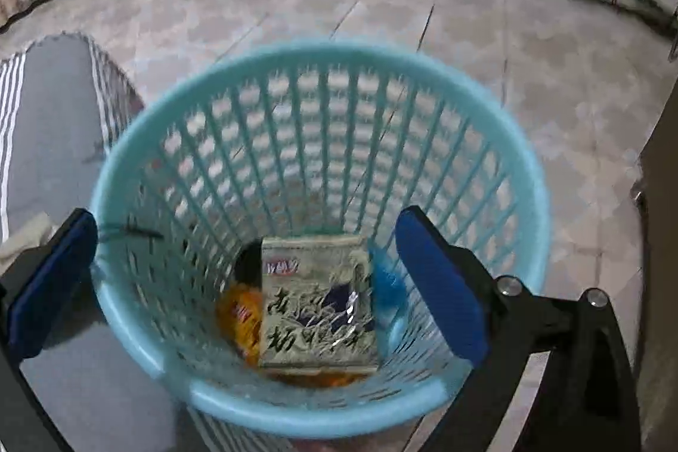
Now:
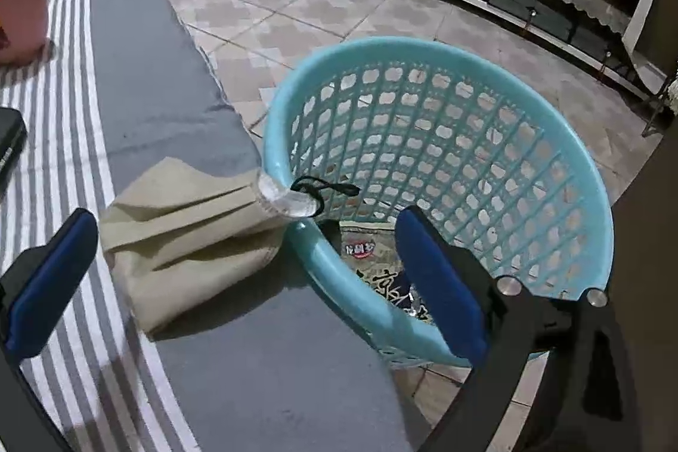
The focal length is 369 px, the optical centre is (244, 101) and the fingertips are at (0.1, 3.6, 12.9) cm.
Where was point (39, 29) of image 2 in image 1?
out of view
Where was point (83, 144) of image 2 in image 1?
out of view
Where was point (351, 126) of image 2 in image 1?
[252, 146]
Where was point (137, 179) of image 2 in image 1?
[16, 232]
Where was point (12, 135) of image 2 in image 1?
out of view
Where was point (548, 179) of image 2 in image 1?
[482, 172]
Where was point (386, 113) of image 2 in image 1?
[290, 124]
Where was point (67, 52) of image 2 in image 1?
out of view
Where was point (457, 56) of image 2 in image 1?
[348, 50]
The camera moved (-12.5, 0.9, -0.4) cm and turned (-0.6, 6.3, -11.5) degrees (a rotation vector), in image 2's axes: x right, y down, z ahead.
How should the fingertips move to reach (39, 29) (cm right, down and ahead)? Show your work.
In image 1: out of view, so can't triangulate
Depth by eye ≈ 26.3 cm
Right of the camera ≈ -16.8 cm
Down from the camera ≈ -5.9 cm
Offset = (right, down, depth) − fingertips = (-16.8, -5.9, 26.3) − (0.1, 3.6, 12.9) = (-16.9, -9.5, 13.4) cm
Would closing now pinch that exact spot? no
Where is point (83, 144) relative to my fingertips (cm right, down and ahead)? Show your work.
In image 1: out of view, so can't triangulate
Depth by eye ≈ 20.2 cm
Right of the camera ≈ -9.6 cm
Down from the camera ≈ 2.5 cm
Offset = (right, down, depth) − fingertips = (-9.6, 2.5, 20.2) − (0.1, 3.6, 12.9) = (-9.7, -1.1, 7.3) cm
Would closing now pinch that exact spot? no
